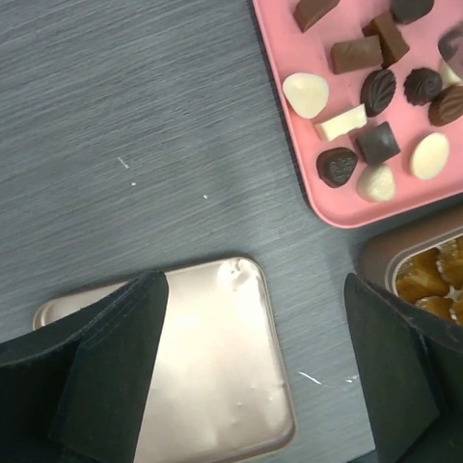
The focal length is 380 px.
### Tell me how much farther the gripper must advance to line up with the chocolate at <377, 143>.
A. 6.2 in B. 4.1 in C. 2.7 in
A

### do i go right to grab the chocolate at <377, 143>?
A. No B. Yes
B

